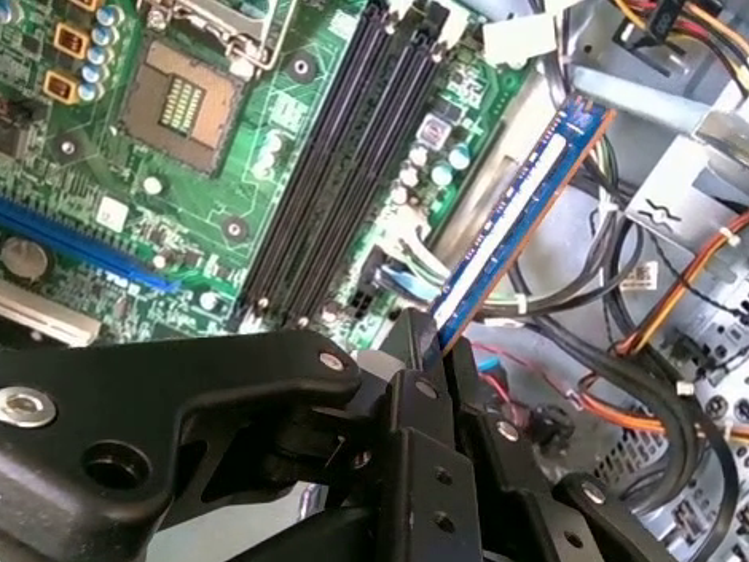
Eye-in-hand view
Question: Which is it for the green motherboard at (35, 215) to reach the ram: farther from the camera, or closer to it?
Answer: closer

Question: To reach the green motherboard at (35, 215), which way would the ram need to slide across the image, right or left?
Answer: left

